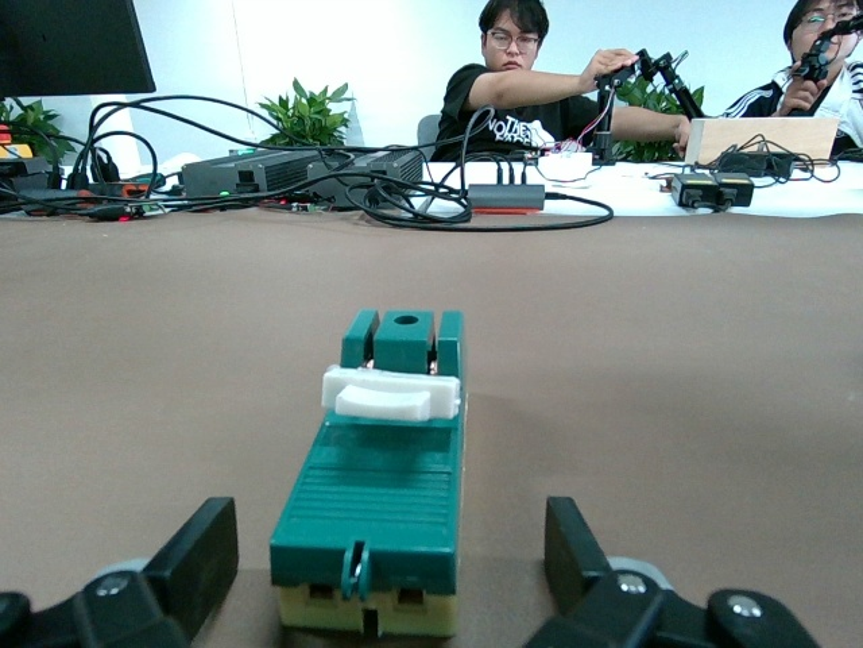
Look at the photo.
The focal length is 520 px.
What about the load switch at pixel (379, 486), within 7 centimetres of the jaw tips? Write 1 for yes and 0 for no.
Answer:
1
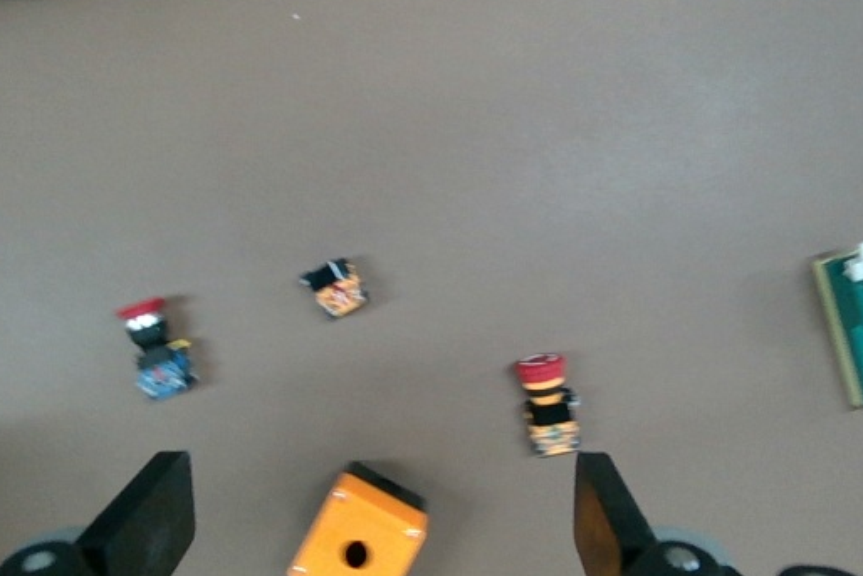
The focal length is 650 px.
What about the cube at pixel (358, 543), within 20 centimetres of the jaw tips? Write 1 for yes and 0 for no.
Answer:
0
